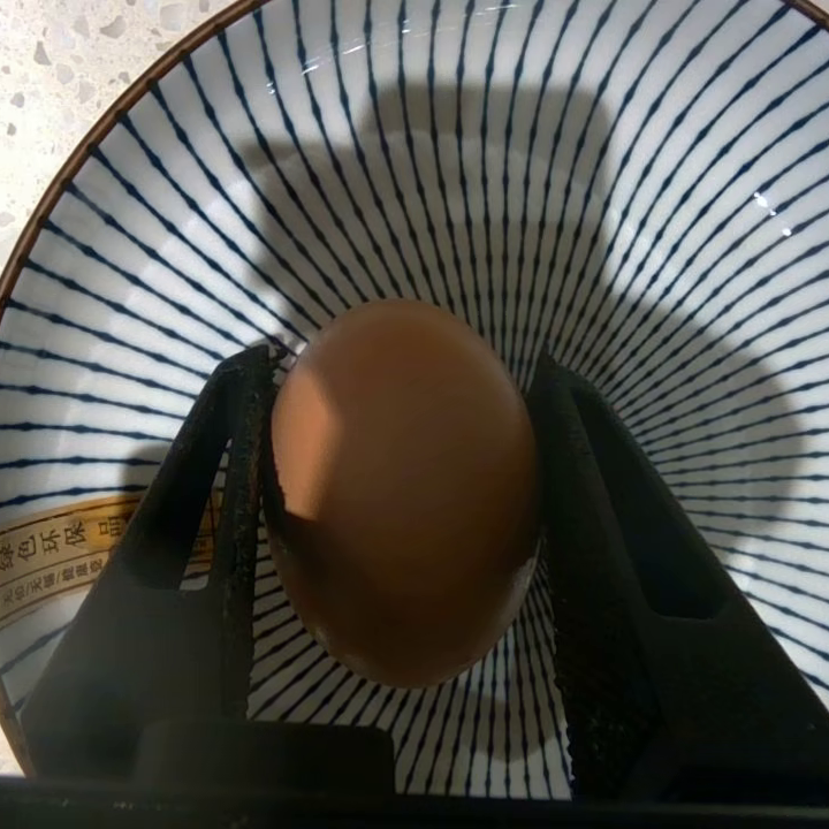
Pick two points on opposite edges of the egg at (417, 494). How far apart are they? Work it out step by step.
Real size ≈ 3.9 cm
Edges: (275, 494), (538, 494)
Size in the image = 538 - 275 = 263 px
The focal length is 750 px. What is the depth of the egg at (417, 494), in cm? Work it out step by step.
Depth = focal length * real size / size in the image = 750 * 3.9 / 263 = 11.1 cm
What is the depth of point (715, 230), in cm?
14.6
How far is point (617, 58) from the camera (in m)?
0.134
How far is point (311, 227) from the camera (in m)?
0.140
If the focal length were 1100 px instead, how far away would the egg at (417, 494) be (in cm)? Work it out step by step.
Depth = focal length * real size / size in the image = 1100 * 3.9 / 263 = 16.3 cm
